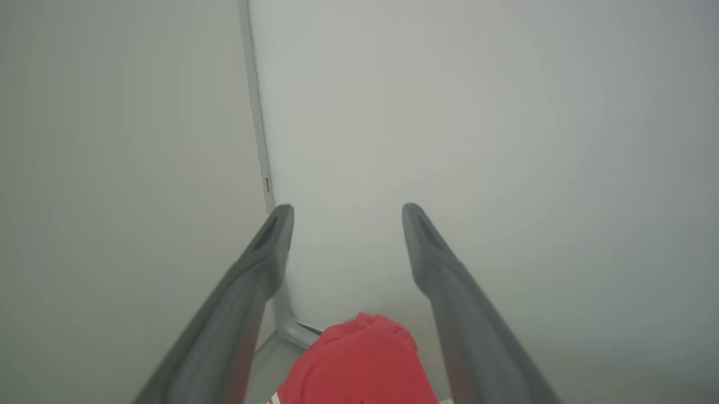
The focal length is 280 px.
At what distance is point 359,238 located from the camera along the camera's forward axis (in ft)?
2.173

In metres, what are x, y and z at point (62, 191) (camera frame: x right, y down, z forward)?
(-0.409, -0.002, 0.362)

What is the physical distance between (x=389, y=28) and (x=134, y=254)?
0.595m

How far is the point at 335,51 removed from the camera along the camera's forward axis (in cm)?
55.8

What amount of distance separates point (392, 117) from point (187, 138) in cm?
39.4

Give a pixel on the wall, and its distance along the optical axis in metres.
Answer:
(505, 111), 0.447 metres

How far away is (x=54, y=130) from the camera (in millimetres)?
351

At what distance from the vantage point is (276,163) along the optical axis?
719mm

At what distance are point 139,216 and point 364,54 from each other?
498mm

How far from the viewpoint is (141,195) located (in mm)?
452

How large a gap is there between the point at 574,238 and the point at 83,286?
0.774 m

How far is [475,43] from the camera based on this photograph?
0.442 m

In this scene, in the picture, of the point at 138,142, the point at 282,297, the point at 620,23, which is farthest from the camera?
the point at 282,297

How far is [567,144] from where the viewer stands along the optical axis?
41.9 centimetres

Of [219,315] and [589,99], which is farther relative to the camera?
[589,99]

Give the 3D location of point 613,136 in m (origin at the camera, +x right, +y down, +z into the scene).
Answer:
(0.381, -0.084, 0.388)

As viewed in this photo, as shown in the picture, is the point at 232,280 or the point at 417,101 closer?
the point at 232,280

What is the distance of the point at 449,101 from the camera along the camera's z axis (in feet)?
1.587
